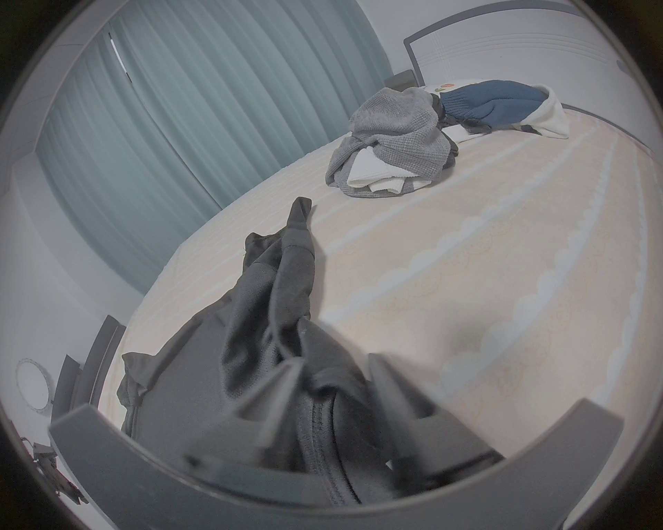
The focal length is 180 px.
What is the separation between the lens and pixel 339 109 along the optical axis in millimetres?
1016

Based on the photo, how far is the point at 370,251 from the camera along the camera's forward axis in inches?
6.35

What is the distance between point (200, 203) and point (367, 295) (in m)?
1.57

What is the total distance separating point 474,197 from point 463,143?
0.684ft

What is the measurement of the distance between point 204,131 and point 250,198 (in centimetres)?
85.9

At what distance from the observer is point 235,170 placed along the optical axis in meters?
1.12

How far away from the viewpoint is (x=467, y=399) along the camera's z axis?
0.200ft

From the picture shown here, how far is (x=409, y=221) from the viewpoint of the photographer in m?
0.17

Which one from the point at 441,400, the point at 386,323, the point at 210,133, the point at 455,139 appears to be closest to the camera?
the point at 441,400

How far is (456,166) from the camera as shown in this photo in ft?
0.65

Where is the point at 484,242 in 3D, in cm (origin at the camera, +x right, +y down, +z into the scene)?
(12.0, -1.8, 11.2)

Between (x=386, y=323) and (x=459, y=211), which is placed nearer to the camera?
(x=386, y=323)

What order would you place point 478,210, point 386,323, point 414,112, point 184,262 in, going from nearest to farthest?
point 386,323
point 478,210
point 414,112
point 184,262

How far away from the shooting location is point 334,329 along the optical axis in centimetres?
12.4

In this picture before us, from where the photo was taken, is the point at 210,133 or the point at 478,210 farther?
the point at 210,133

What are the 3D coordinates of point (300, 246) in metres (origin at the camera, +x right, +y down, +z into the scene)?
(-0.028, -0.018, 0.163)

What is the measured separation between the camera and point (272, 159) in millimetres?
1136

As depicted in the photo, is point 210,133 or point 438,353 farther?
point 210,133

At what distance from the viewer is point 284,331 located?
110mm

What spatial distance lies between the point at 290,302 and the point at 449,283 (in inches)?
4.36

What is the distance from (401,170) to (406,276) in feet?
0.45

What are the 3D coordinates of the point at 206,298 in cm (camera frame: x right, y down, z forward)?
(-20.1, 5.4, 25.1)
